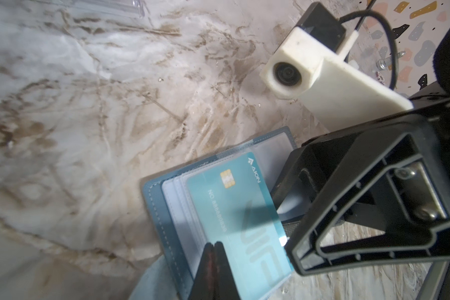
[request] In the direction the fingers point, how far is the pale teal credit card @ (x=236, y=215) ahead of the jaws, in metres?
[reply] Approximately 0.020m
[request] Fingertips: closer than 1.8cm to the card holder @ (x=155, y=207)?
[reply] Nope
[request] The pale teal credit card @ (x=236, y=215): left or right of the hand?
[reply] Right
